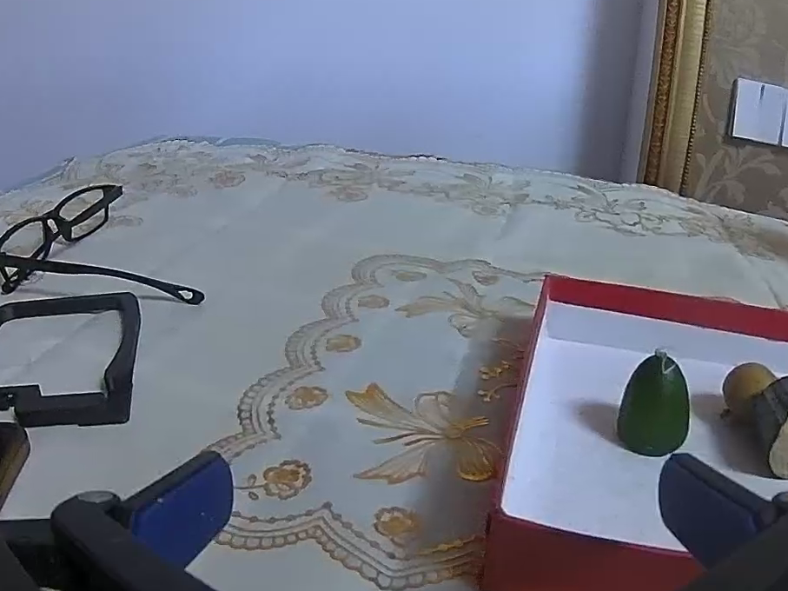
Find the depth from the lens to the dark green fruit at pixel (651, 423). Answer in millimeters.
246 millimeters, roughly.
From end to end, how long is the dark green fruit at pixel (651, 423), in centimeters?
around 4.1 centimeters
